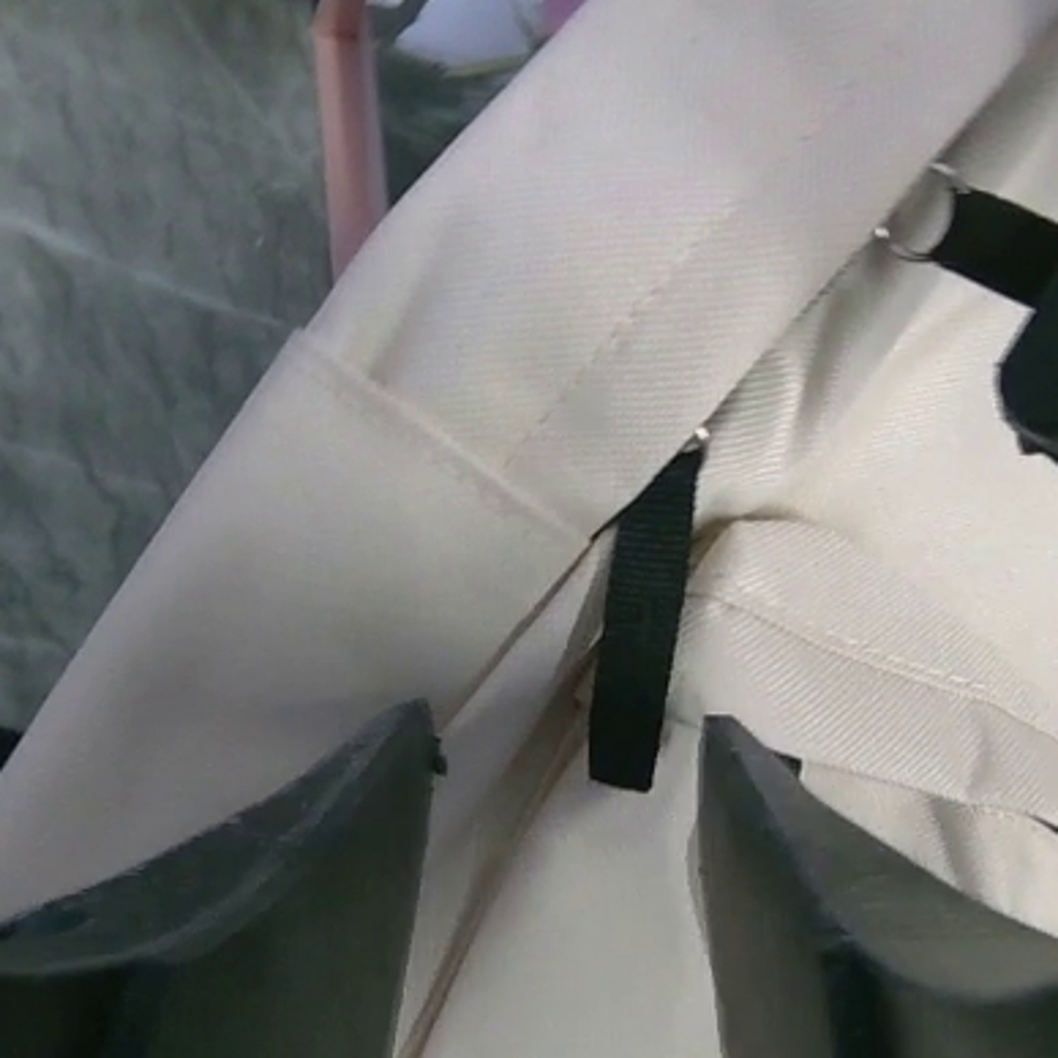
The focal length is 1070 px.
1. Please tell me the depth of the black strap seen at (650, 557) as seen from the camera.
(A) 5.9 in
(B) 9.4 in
A
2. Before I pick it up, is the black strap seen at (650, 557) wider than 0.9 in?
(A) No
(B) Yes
A
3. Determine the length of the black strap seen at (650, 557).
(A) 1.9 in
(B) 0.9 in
A
